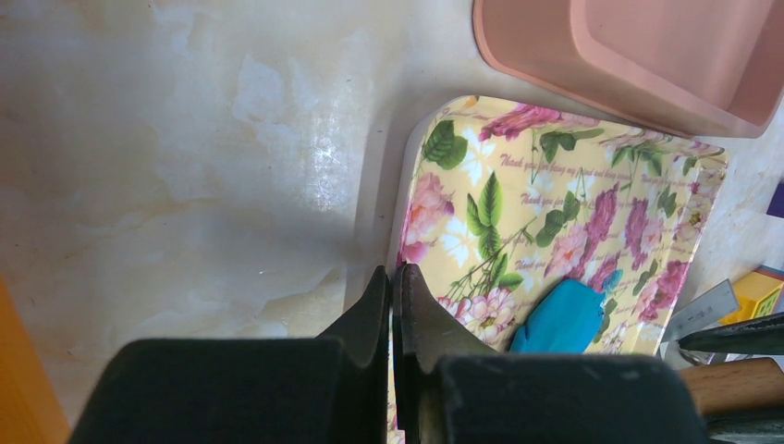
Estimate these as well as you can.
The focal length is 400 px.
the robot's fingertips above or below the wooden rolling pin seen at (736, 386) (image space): Above.
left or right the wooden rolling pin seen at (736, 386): Right.
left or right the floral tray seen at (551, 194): Right.
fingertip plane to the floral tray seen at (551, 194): 0.058 m.
